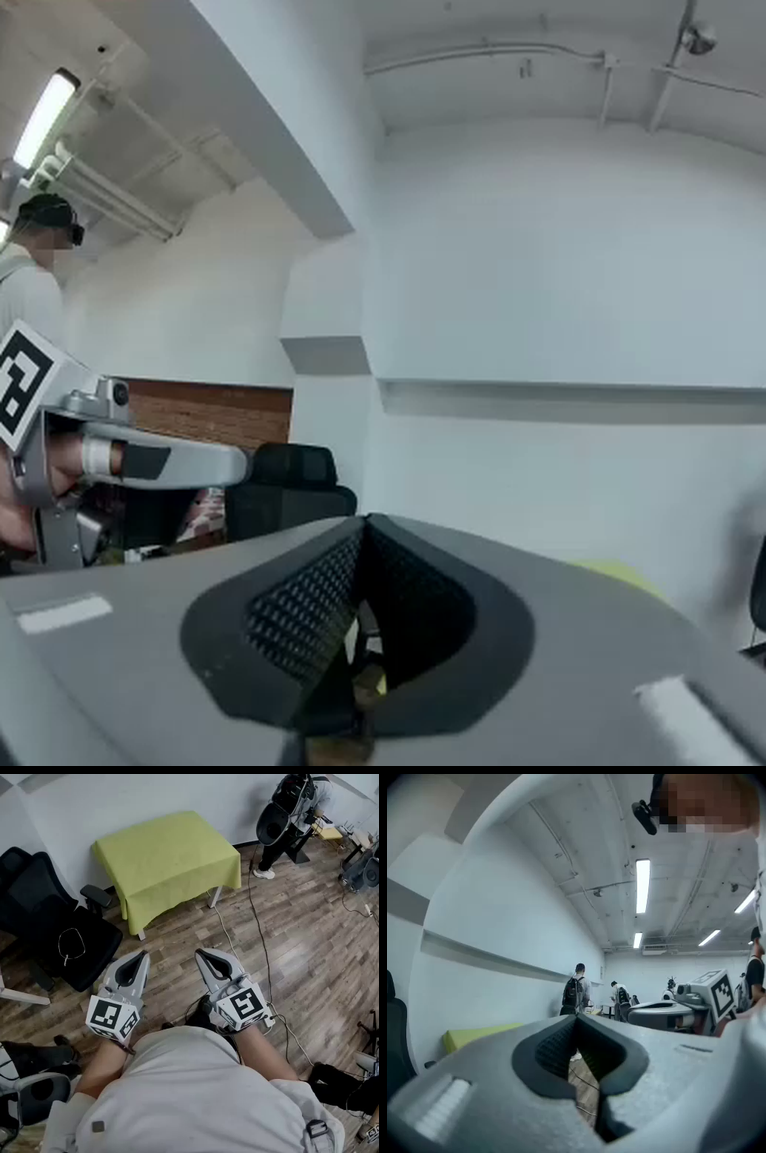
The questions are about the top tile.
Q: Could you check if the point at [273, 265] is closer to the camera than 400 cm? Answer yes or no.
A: yes
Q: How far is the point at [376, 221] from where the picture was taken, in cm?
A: around 138.4 cm
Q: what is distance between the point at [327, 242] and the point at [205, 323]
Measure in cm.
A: around 108.0 cm
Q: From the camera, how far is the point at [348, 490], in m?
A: around 1.149 m
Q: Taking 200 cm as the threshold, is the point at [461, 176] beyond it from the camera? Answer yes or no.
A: no
